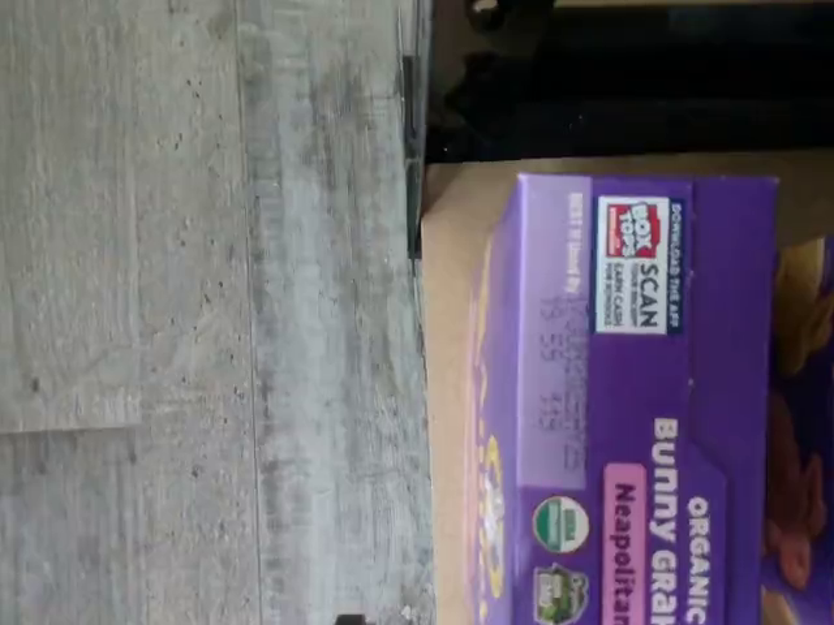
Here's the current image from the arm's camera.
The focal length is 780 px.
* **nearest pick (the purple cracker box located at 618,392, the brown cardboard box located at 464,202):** The purple cracker box
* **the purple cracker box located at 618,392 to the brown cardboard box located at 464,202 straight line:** 21.8 centimeters
